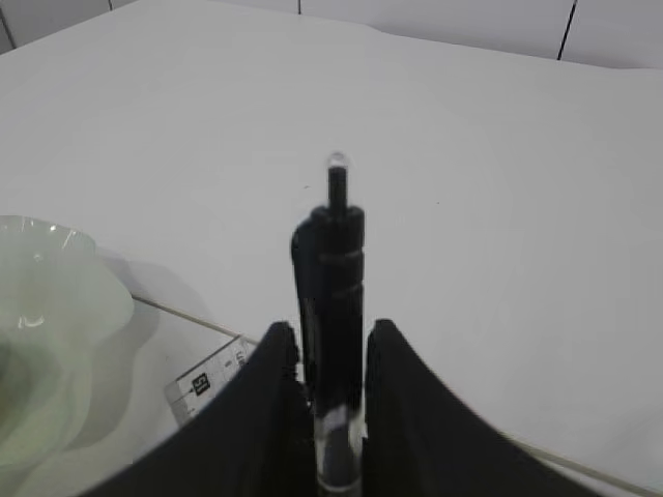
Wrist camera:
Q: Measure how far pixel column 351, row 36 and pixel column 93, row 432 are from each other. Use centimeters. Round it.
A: Estimated: 65 centimeters.
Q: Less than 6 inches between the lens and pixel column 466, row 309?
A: Nope
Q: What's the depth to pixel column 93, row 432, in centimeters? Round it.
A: It's 28 centimeters away.
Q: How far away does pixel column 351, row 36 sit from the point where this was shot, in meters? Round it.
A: Roughly 0.77 meters from the viewpoint.
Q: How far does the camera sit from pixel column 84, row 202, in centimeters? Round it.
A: The depth is 44 centimeters.
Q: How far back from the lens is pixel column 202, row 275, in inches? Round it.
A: 15 inches, roughly.
